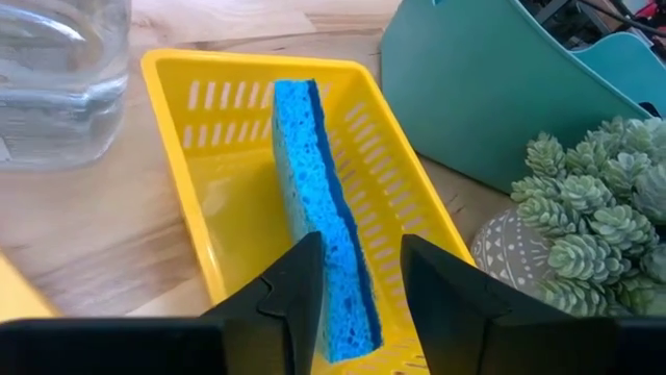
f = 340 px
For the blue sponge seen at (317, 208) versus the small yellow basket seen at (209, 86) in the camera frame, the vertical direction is down.
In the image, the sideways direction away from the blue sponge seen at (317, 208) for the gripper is right.
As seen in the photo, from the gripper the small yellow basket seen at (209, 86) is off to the left.
